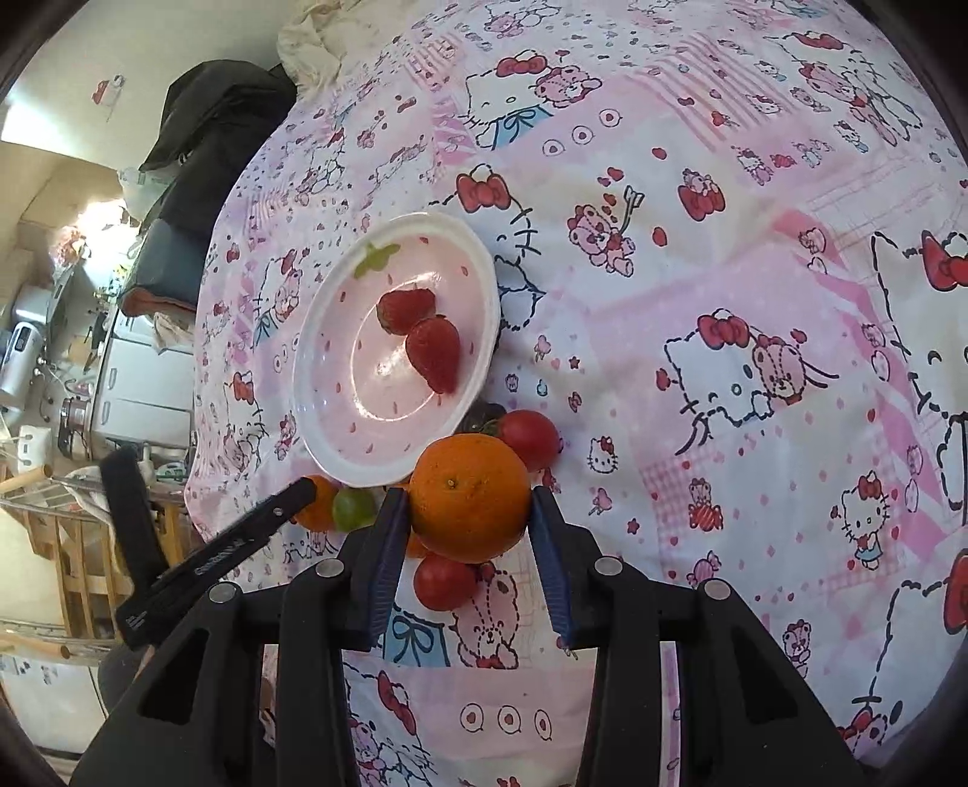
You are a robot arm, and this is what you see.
**Question:** Could you tell me the width of the strawberry at pixel 431,345 (centimetres)? Digits only.
**Answer:** 3.2

**Question:** What is the distance between the strawberry at pixel 431,345 and the red tomato at pixel 445,583, measured point to point (centimetres)? Digits only.
**Answer:** 13.2

**Question:** Of the strawberry at pixel 431,345 and the red tomato at pixel 445,583, which lies nearer to the camera?
**Answer:** red tomato

**Question:** Range to the pink-and-white cartoon-cat bedspread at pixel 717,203 (centimetres)? Digits only.
**Answer:** 13.6

